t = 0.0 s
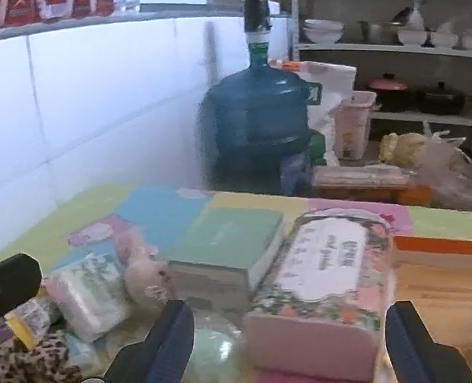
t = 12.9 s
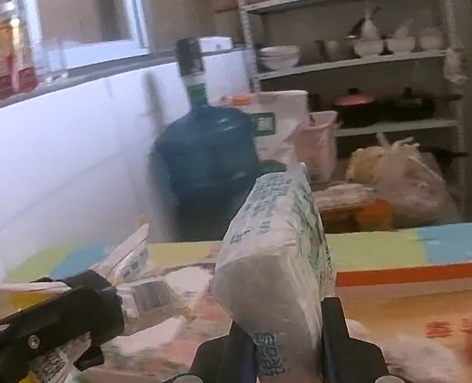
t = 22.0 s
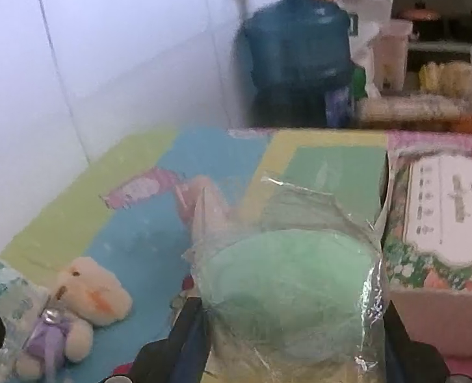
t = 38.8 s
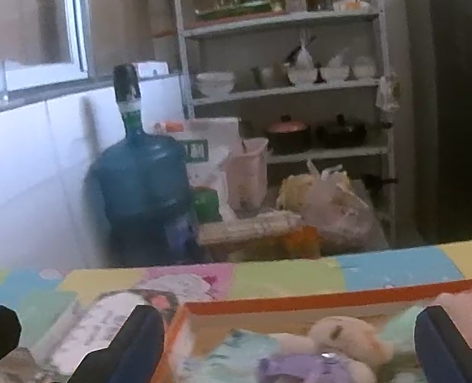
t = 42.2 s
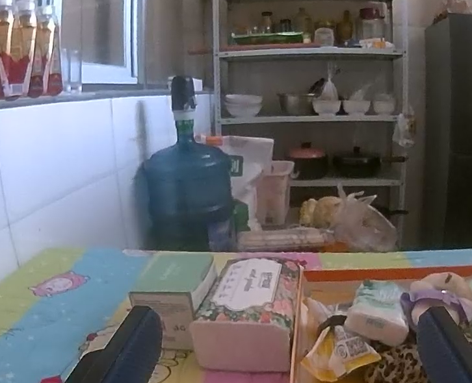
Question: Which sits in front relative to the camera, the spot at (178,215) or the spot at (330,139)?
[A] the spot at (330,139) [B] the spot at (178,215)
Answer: [B] the spot at (178,215)

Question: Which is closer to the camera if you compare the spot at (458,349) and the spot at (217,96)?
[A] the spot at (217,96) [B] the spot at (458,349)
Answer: [B] the spot at (458,349)

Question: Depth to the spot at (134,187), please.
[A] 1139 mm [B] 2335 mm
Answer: [A] 1139 mm

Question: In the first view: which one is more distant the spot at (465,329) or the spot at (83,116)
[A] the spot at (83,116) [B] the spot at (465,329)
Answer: [A] the spot at (83,116)

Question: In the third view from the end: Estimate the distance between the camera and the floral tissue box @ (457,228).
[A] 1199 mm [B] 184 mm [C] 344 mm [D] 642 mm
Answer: [B] 184 mm

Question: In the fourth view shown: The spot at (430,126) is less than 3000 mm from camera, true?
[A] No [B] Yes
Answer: [B] Yes

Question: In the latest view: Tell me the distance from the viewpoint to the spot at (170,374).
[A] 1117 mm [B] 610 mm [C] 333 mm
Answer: [C] 333 mm

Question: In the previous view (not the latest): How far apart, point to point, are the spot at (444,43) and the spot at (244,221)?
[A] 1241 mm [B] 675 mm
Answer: [A] 1241 mm

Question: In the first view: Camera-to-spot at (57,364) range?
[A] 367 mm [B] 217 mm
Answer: [B] 217 mm

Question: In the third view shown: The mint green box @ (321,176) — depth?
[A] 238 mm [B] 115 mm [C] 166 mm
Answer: [A] 238 mm

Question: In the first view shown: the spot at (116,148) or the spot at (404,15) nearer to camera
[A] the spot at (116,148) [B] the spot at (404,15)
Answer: [A] the spot at (116,148)

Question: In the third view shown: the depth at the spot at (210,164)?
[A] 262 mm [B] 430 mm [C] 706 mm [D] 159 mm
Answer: [B] 430 mm

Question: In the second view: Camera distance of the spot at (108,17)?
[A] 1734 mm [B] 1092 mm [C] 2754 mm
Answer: [B] 1092 mm

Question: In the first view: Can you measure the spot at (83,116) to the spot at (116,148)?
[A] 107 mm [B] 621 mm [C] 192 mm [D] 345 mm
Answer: [A] 107 mm

